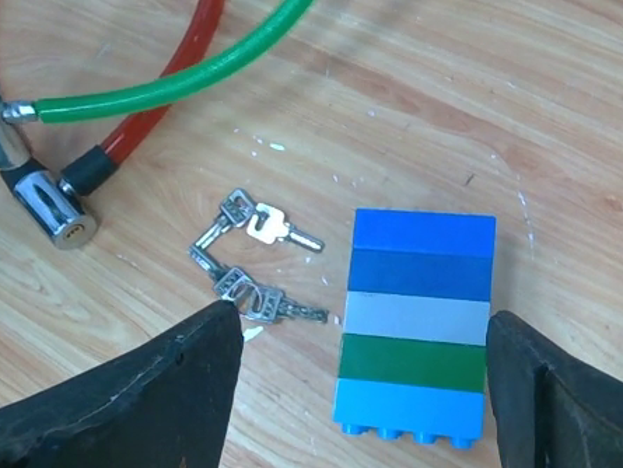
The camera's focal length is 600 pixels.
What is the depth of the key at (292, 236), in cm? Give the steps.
Physical span ~ 4.1 cm
Endpoints: (252, 216), (321, 250)
Span in the image = sqrt((321 - 252)**2 + (250 - 216)**2) = 77 px
Distance from the camera = focal length * physical span / span in the image = 600 * 4.1 / 77 = 31.9 cm
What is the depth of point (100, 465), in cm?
7.8
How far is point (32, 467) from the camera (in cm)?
6.4
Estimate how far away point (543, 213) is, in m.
0.30
